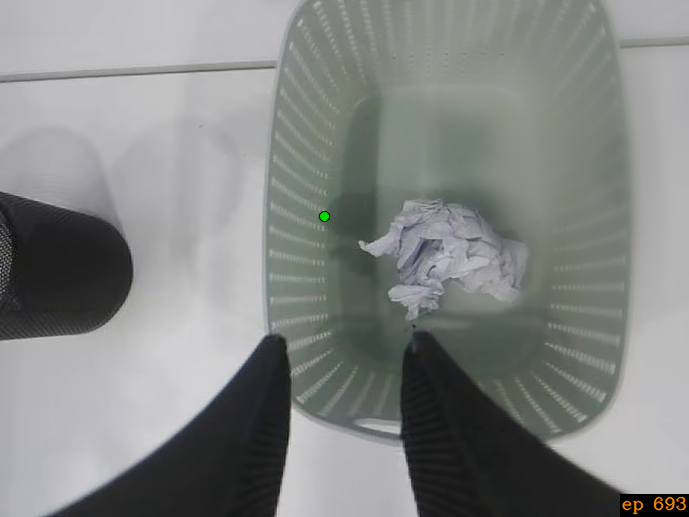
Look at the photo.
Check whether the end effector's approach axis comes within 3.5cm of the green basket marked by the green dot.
Nope
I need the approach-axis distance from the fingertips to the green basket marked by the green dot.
19.7cm along the approach axis.
